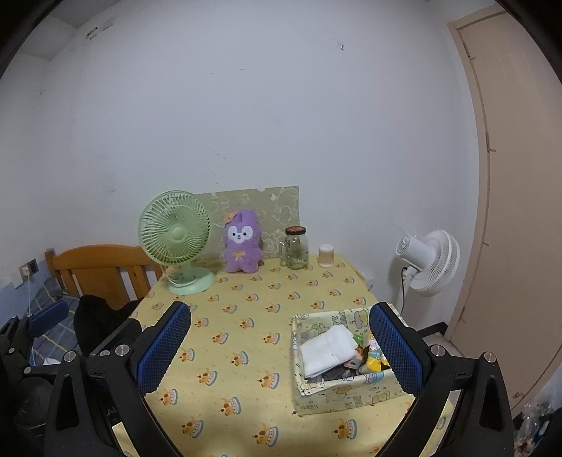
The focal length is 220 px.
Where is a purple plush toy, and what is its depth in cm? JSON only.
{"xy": [242, 254], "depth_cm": 73.5}
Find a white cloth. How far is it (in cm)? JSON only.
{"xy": [332, 348], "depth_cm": 29.6}
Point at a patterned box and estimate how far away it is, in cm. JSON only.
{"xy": [373, 387], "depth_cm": 23.0}
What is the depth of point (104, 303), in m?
0.712
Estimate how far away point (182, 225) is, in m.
0.533
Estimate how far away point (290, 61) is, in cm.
62.2
